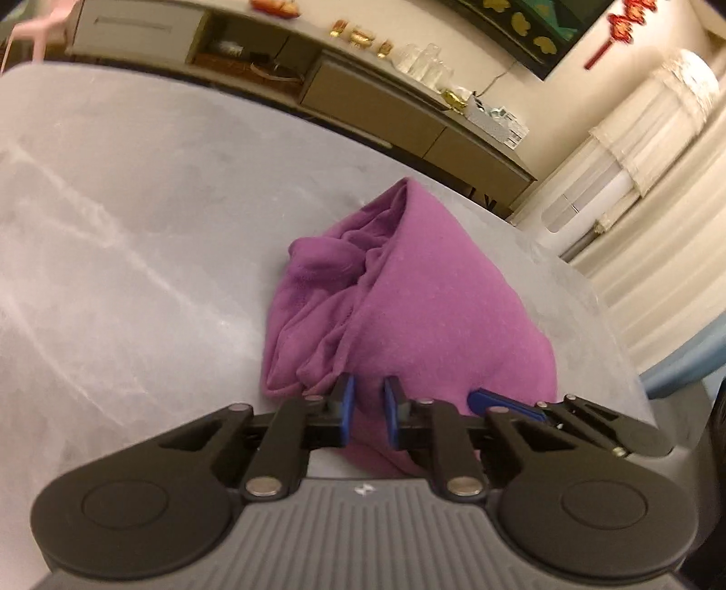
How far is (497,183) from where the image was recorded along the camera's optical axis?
1445mm

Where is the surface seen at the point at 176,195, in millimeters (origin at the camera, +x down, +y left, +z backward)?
(-76, 127, -193)

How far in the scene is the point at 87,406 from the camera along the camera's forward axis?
10.5cm

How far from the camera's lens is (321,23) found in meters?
1.08

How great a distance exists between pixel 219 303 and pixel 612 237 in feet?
7.05

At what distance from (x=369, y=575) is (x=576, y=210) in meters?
1.99

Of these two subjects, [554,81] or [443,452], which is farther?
[554,81]

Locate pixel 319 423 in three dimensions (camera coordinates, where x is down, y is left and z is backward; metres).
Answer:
(0.033, 0.013, -0.092)

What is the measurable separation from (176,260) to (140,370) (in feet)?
0.23

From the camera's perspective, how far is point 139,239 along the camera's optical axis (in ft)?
0.53

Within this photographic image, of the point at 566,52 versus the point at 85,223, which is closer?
the point at 85,223

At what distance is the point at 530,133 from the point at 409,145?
2.966ft

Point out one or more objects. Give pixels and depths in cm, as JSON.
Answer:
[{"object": "grey desk", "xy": [114, 227], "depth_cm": 15.5}]

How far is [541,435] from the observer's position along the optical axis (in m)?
0.08

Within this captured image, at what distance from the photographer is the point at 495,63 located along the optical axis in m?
1.26

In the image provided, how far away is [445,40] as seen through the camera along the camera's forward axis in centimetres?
116.9

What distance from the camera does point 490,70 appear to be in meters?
1.29

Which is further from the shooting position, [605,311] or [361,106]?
[361,106]
